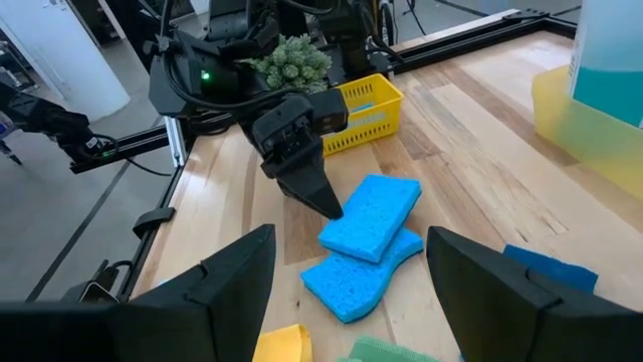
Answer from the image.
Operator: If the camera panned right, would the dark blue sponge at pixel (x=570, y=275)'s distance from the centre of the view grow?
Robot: no
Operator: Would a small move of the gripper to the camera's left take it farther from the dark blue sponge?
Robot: yes
